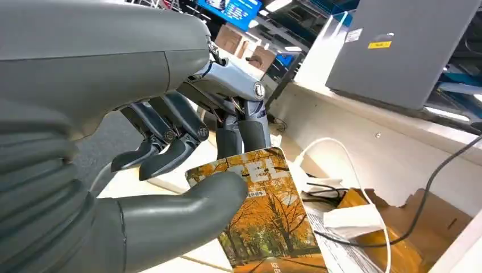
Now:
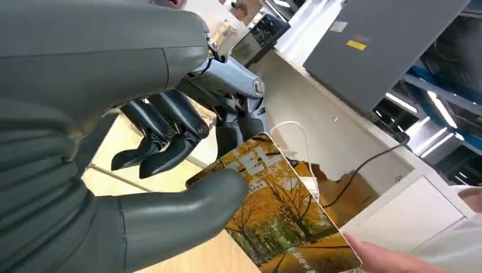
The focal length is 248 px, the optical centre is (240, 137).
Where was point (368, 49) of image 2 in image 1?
[394, 46]
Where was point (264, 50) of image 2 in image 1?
[282, 84]
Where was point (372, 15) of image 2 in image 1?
[388, 11]
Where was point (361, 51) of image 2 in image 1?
[386, 49]
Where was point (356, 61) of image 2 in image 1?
[385, 60]
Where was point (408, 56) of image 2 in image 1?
[451, 32]
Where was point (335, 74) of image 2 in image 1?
[364, 82]
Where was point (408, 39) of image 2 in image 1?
[443, 15]
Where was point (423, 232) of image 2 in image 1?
out of view
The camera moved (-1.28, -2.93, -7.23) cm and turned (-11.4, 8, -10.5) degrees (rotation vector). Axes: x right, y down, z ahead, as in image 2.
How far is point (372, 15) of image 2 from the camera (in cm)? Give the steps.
In image 1: (388, 11)
Lens distortion: small
Corrected for the turn = (388, 11) rotated by (11.4, -8, 10.5) degrees = (383, -16)
Parallax in y = -16 - 15 = -31 px
Pixels from centre = -16 - 137 = -153 px
Depth = (focal length * move down - pixels from centre * move ahead) / parallax = (248 * (-2.93) - (-153) * (-7.23)) / (-31) = (-726.64 - 1106.19) / (-31) = -1832.83 / (-31) = 59.1 cm
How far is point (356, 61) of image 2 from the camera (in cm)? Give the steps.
In image 1: (385, 60)
Lens distortion: small
Corrected for the turn = (385, 60) rotated by (11.4, -8, 10.5) degrees = (366, 36)
Parallax in y = 36 - 61 = -25 px
Pixels from centre = 36 - 137 = -101 px
Depth = (focal length * move down - pixels from centre * move ahead) / parallax = (248 * (-2.93) - (-101) * (-7.23)) / (-25) = (-726.64 - 730.23) / (-25) = -1456.87 / (-25) = 58.3 cm
